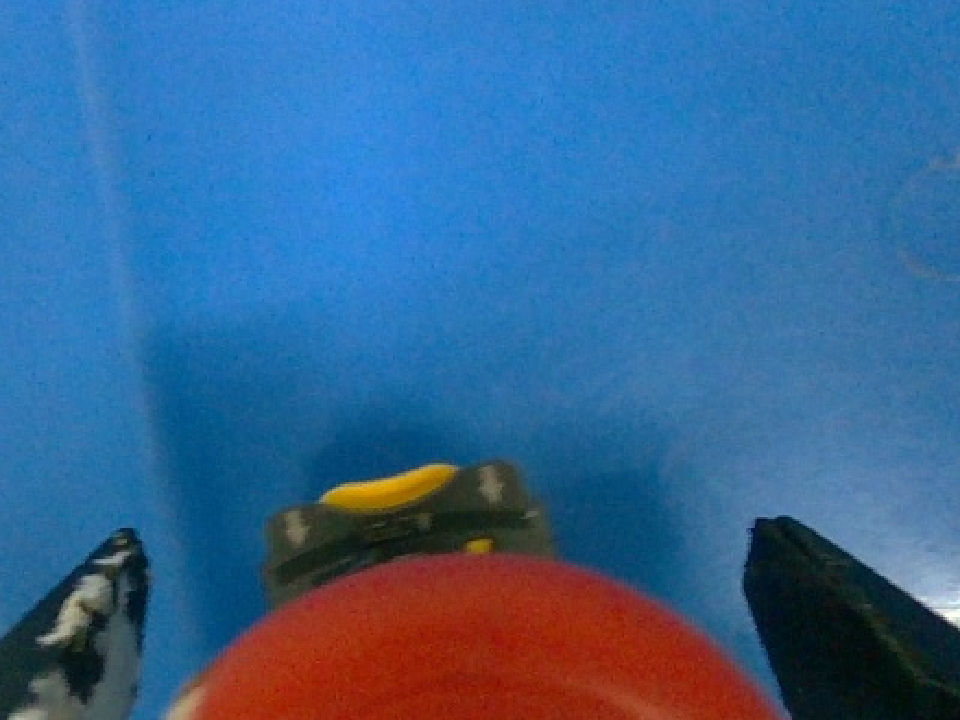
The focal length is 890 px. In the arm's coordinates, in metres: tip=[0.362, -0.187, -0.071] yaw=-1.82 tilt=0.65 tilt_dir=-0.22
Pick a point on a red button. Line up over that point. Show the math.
Red button: pixel (476, 718)
Where the gripper would land: (451, 558)
Gap right in the picture ≈ -0.001 m
Gap up in the picture ≈ -0.005 m
Picture right, in the arm's axes = (cos(yaw), sin(yaw)) = (cos(-1.82), sin(-1.82)) = (-0.247, -0.969)
Picture up, in the arm's axes = (-sin(yaw), cos(yaw)) = (0.969, -0.247)
Move = gap right × picture right + gap up × picture up = -0.001 × (-0.247, -0.969) + (-0.005) × (0.969, -0.247) = (-0.005, 0.002) m
New position = tip + move = (0.362, -0.187) + (-0.005, 0.002) = (0.357, -0.185) m
Length of the move = √((-0.005)² + 0.002²) = 0.005 m
Lined up before the move (within 0.02 m)? 0.005 < 0.02, so yes
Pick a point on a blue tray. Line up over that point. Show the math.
Blue tray: pixel (531, 142)
Where the gripper would land: (451, 558)
Gap right in the picture ≈ 0.013 m
Gap up in the picture ≈ 0.053 m
Picture right, in the arm's axes = (cos(yaw), sin(yaw)) = (cos(-1.82), sin(-1.82)) = (-0.247, -0.969)
Picture up, in the arm's axes = (-sin(yaw), cos(yaw)) = (0.969, -0.247)
Move = gap right × picture right + gap up × picture up = 0.013 × (-0.247, -0.969) + 0.053 × (0.969, -0.247) = (0.048, -0.026) m
New position = tip + move = (0.362, -0.187) + (0.048, -0.026) = (0.410, -0.213) m
Length of the move = √(0.048² + (-0.026)²) = 0.055 m
Lined up before the move (within 0.02 m)? 0.055 ≥ 0.02, so no
